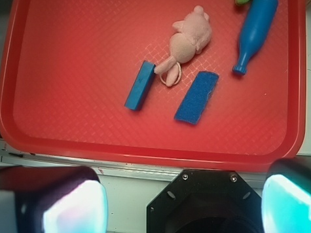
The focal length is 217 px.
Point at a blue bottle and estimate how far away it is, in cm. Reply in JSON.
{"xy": [256, 32], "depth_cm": 26.4}
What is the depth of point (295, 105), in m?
0.27
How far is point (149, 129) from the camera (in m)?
0.28
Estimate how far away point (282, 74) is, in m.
0.28
